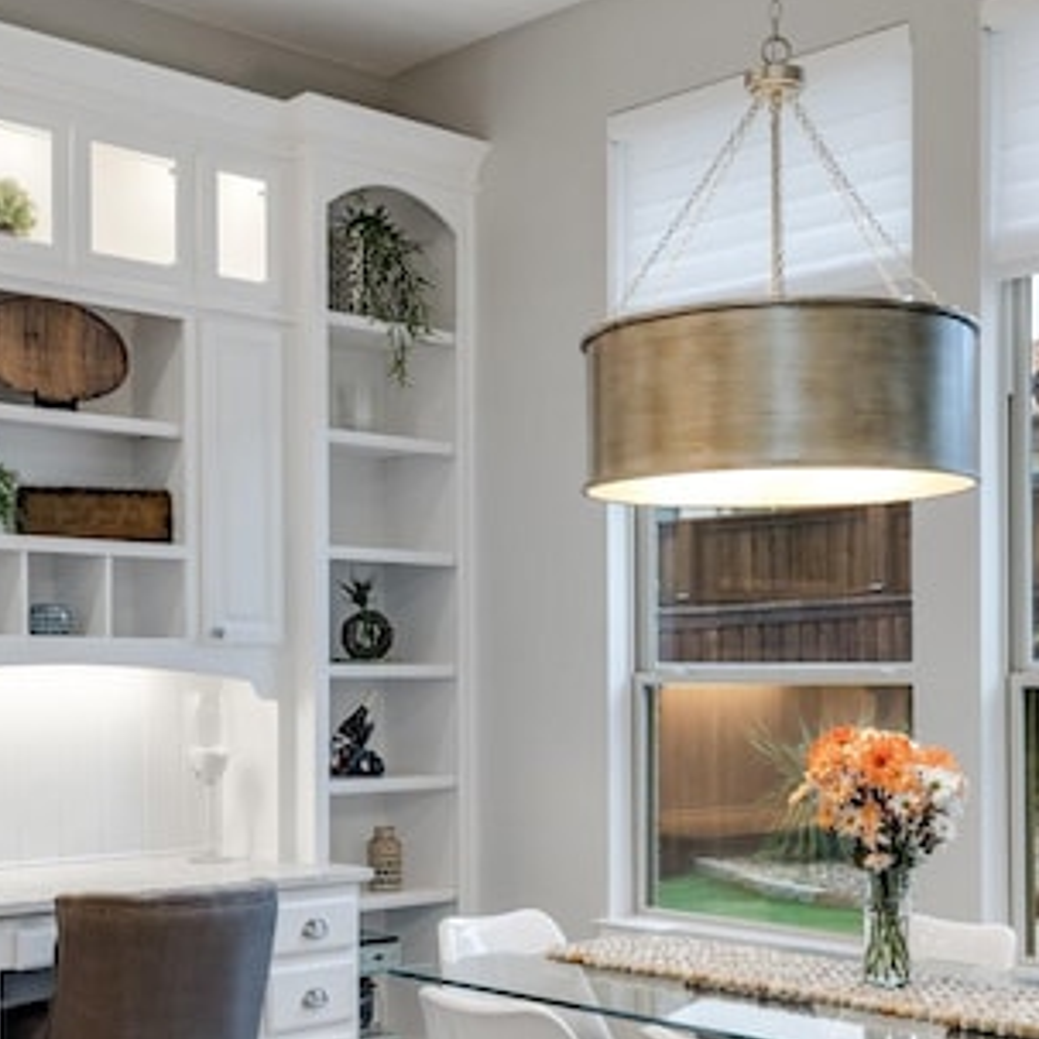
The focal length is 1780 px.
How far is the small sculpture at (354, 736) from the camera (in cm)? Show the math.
Endpoints: (359, 702), (358, 778)
Real size ≈ 24.0 cm
Size in pixels = √((359 − 358)² + (778 − 702)²) = 76 px
Distance = focal length × real size / size in pixels = 1780 × 24.0 / 76 = 562.1 cm
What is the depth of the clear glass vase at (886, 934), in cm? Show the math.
Endpoints: (887, 866), (887, 988)
Real size ≈ 22.3 cm
Size in pixels = 988 − 866 = 122 px
Distance = focal length × real size / size in pixels = 1780 × 22.3 / 122 = 325.4 cm
